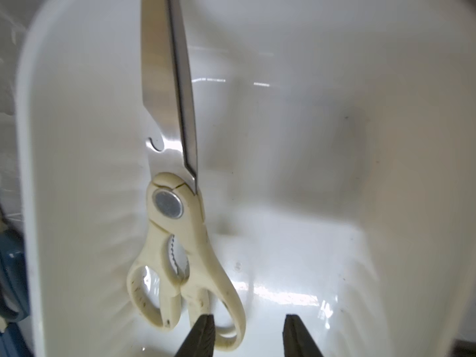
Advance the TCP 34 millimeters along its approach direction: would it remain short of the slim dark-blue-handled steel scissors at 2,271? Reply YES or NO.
YES

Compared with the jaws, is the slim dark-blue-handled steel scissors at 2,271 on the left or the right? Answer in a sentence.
In the photo, the slim dark-blue-handled steel scissors at 2,271 is found to the left of the gripper.

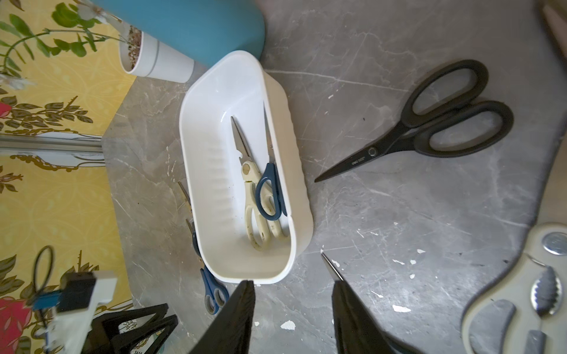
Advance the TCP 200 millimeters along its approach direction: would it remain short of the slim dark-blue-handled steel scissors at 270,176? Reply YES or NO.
NO

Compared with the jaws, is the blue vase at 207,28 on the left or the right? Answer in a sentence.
In the photo, the blue vase at 207,28 is found to the left of the gripper.

